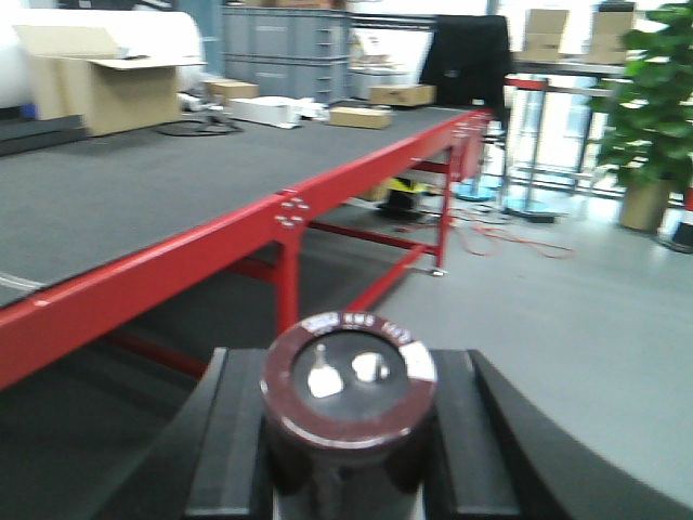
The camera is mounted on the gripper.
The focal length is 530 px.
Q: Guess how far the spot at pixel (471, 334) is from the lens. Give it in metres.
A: 2.47
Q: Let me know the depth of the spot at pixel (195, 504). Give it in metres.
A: 0.07
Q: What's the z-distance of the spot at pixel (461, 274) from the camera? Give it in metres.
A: 3.04
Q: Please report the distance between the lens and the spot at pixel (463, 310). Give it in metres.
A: 2.68
